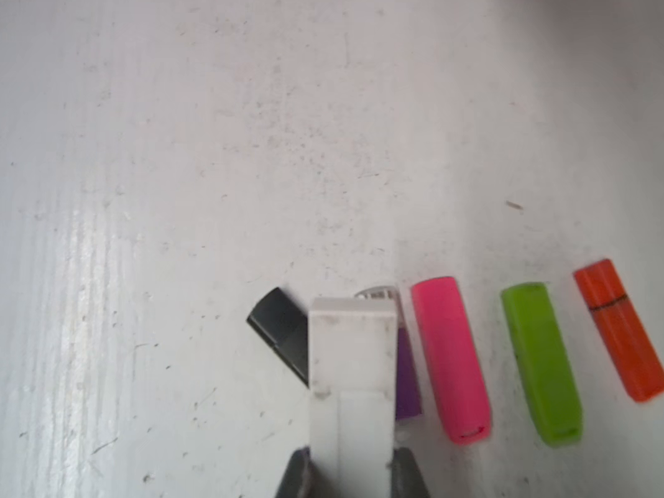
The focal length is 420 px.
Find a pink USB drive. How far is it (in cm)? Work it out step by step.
Pixel: (451, 359)
Edges: (427, 367), (476, 354)
Size in pixels = sqrt((476 - 427)**2 + (367 - 354)**2) = 51 px
Real size ~ 2.0 cm
Depth = focal length * real size / size in pixels = 420 * 2.0 / 51 = 16.5 cm
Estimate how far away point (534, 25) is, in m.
0.228
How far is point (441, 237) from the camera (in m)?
0.185
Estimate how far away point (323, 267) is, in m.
0.172
